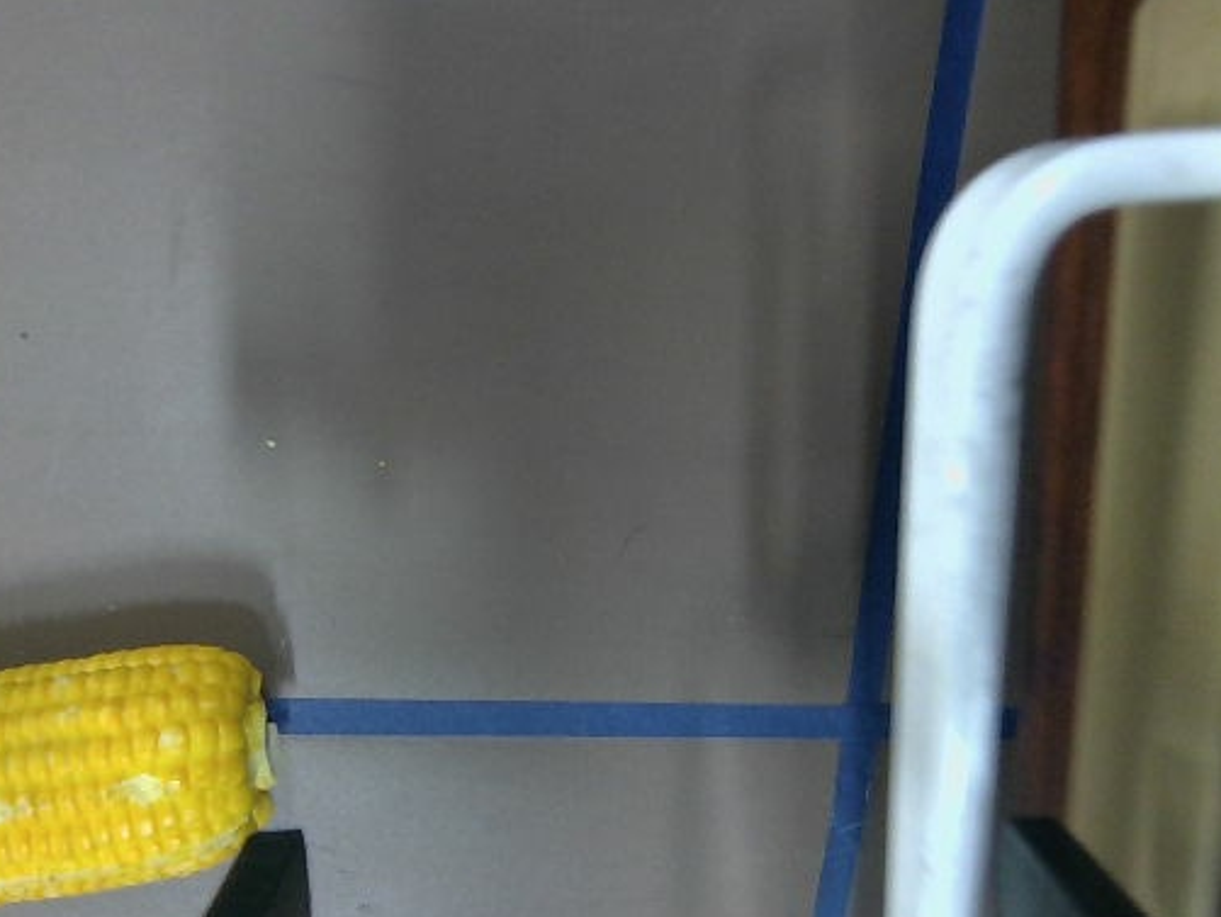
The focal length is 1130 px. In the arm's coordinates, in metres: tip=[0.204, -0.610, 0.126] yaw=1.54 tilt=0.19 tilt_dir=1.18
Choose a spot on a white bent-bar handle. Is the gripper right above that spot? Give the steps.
White bent-bar handle: at (991, 246)
Going straight down, the gripper lands at: (520, 583)
Offset right in the picture ≈ 0.034 m
Offset up in the picture ≈ 0.083 m
Picture right, in the arm's axes = (cos(yaw), sin(yaw)) = (cos(1.54), sin(1.54)) = (0.031, 1.000)
Picture up, in the arm's axes = (-sin(yaw), cos(yaw)) = (-1.000, 0.031)
Move = offset right × picture right + offset up × picture up = 0.034 × (0.031, 1.000) + 0.083 × (-1.000, 0.031) = (-0.082, 0.037) m
Goal = tip + move = (0.204, -0.610) + (-0.082, 0.037) = (0.122, -0.573) m
Distance to move = √((-0.082)² + 0.037²) = 0.090 m
Lined up (within 0.02 m)? 0.090 ≥ 0.02, so no
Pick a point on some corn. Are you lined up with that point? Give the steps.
Corn: at (103, 769)
Going straight down, the gripper lands at: (520, 583)
Offset right in the picture ≈ -0.092 m
Offset up in the picture ≈ -0.020 m
Picture right, in the arm's axes = (cos(yaw), sin(yaw)) = (cos(1.54), sin(1.54)) = (0.031, 1.000)
Picture up, in the arm's axes = (-sin(yaw), cos(yaw)) = (-1.000, 0.031)
Move = offset right × picture right + offset up × picture up = -0.092 × (0.031, 1.000) + (-0.020) × (-1.000, 0.031) = (0.017, -0.093) m
Goal = tip + move = (0.204, -0.610) + (0.017, -0.093) = (0.221, -0.703) m
Distance to move = √(0.017² + (-0.093)²) = 0.095 m
Lined up (within 0.02 m)? 0.095 ≥ 0.02, so no
